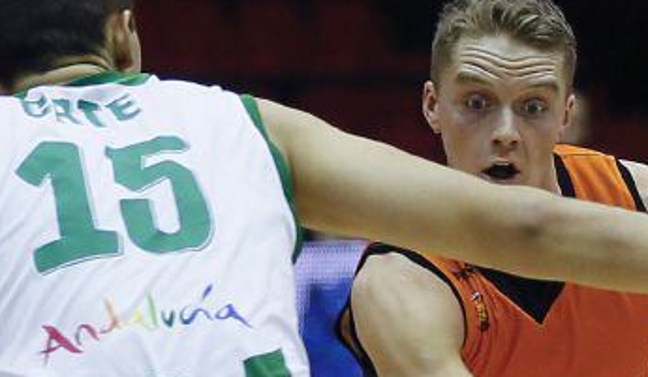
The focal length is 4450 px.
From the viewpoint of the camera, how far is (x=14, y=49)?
6094 mm

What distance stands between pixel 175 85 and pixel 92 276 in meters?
0.57

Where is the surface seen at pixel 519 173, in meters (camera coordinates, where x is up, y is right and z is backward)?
(0.03, 0.34, -7.66)

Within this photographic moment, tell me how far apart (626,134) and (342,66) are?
2774mm

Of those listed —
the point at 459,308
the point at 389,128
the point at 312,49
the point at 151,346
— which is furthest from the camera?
the point at 312,49

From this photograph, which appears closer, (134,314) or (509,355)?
(134,314)

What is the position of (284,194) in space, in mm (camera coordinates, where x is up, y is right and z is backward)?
(-8, -53, -5985)

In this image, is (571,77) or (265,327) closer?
(265,327)

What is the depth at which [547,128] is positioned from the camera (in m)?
7.71

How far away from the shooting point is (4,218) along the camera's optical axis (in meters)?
5.75

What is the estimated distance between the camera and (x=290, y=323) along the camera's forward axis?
5.92 metres

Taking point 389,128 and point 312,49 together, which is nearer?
point 389,128

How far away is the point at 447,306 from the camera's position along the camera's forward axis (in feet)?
23.8

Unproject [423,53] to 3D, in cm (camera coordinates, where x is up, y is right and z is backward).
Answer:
(80, 59, -2643)

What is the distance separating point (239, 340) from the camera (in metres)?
5.73

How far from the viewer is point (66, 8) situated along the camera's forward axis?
606 centimetres

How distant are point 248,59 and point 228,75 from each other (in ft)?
19.0

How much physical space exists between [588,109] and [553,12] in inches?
500

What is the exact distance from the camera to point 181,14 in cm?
2456

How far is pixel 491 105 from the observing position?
25.4 ft

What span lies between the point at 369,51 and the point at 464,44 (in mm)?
17440

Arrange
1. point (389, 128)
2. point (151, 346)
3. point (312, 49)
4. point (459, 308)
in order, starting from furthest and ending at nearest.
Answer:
point (312, 49) > point (389, 128) > point (459, 308) > point (151, 346)

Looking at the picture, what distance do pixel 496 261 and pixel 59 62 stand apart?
2.19ft
